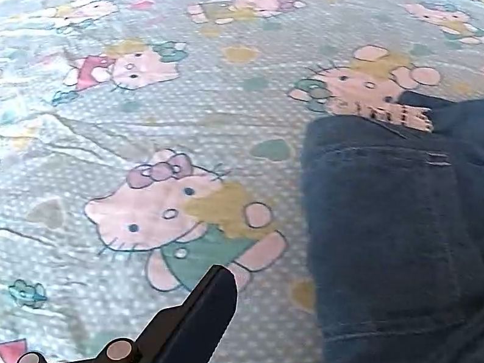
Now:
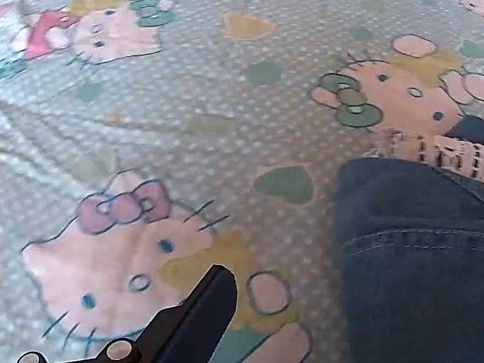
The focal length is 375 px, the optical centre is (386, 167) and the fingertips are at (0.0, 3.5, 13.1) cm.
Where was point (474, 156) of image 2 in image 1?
[402, 113]
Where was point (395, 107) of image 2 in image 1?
[353, 96]
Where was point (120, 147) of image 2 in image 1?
[156, 138]
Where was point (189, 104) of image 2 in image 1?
[202, 108]
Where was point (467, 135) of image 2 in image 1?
[402, 102]
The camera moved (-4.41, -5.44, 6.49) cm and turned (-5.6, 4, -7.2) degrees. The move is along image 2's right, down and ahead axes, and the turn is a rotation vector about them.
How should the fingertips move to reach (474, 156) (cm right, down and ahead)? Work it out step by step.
Match in image 1: (402, 113)
Lens distortion: small
With the camera's turn undone = (402, 113) rotated by (5.6, -4, 7.2) degrees = (385, 76)
Shift in x = 385 - 474 = -89 px
Pixels from centre = 385 - 386 = -1 px
Depth = (focal length * move right - pixels from centre * move ahead) / shift = (375 * (-4.41) - (-1) * 6.49) / (-89) = (-1653.75 - (-6.49)) / (-89) = -1647.26 / (-89) = 18.5 cm
Right of the camera = (x - centre x) * depth / focal length = (474 - 386) * 18.5 / 375 = 4.3 cm
Down from the camera = (y - centre y) * depth / focal length = (156 - 167) * 18.5 / 375 = -0.5 cm
From the fingertips = (right, down, depth) - fingertips = (4.3, -0.5, 18.5) - (0.0, 3.5, 13.1) = (4.3, -4.0, 5.4) cm
Between the fingers? no
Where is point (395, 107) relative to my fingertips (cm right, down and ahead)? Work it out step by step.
Match in image 1: (353, 96)
Lens distortion: small
With the camera's turn undone = (353, 96) rotated by (5.6, -4, 7.2) degrees = (337, 51)
Shift in x = 337 - 395 = -58 px
Pixels from centre = 337 - 386 = -49 px
Depth = (focal length * move right - pixels from centre * move ahead) / shift = (375 * (-4.41) - (-49) * 6.49) / (-58) = (-1653.75 - (-318.01)) / (-58) = -1335.74 / (-58) = 23.0 cm
Right of the camera = (x - centre x) * depth / focal length = (395 - 386) * 23.0 / 375 = 0.6 cm
Down from the camera = (y - centre y) * depth / focal length = (107 - 167) * 23.0 / 375 = -3.7 cm
From the fingertips = (right, down, depth) - fingertips = (0.6, -3.7, 23.0) - (0.0, 3.5, 13.1) = (0.6, -7.2, 9.9) cm
Between the fingers? no
